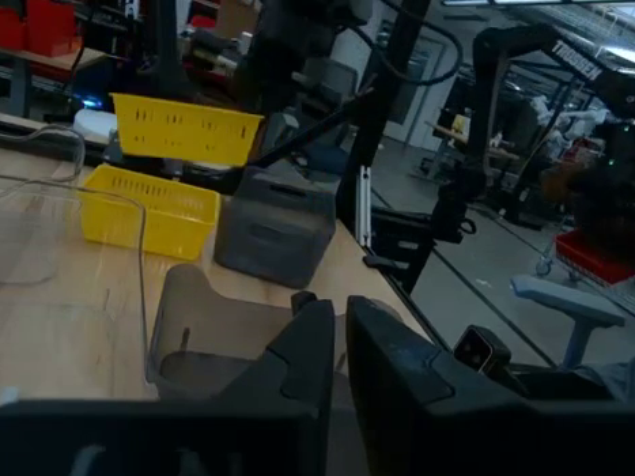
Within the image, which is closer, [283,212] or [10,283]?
[10,283]

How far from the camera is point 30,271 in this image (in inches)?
15.51

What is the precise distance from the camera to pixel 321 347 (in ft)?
0.253

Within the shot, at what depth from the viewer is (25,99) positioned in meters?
2.357

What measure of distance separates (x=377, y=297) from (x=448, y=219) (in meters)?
0.382

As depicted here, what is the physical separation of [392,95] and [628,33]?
4456mm

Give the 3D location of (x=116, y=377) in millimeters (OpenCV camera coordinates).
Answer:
(-148, 102, 316)

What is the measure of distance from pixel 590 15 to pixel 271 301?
478.7 cm

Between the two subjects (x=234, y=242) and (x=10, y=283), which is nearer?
(x=10, y=283)

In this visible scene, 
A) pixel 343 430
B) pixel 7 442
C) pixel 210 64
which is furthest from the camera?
pixel 210 64

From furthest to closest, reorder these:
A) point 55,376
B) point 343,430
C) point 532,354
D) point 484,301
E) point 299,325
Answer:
1. point 484,301
2. point 532,354
3. point 343,430
4. point 55,376
5. point 299,325

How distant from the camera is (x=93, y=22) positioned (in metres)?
2.501

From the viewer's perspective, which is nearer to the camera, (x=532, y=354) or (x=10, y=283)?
(x=10, y=283)

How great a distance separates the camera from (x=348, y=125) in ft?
2.549

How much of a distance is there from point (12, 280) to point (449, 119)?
156.13 inches

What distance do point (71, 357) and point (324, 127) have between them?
538 millimetres

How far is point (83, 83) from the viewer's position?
2476 millimetres

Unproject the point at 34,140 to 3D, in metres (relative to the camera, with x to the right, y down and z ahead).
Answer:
(-0.445, -0.153, 0.675)

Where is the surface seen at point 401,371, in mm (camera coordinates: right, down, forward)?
(13, 21, 69)

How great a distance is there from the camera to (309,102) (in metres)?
0.541

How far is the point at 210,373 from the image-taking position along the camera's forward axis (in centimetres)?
35.3

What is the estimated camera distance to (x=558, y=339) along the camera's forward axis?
2504 millimetres

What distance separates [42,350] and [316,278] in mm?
332
